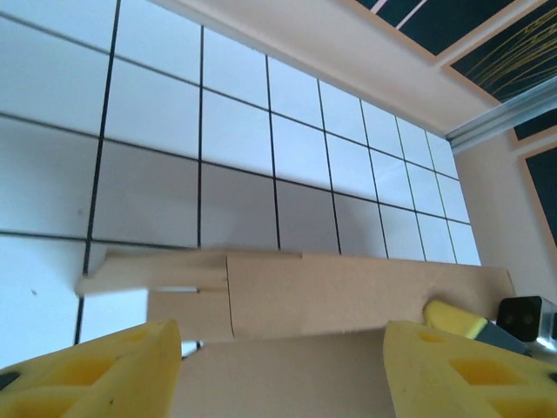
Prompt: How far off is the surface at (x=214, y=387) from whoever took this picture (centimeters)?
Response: About 30.8 centimeters from the camera.

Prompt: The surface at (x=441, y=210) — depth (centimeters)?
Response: About 65.8 centimeters from the camera.

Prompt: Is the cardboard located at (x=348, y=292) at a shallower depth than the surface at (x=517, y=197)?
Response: yes

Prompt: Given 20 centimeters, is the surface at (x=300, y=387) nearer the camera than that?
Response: no

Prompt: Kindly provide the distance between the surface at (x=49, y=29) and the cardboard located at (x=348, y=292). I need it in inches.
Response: Roughly 14.3 inches.

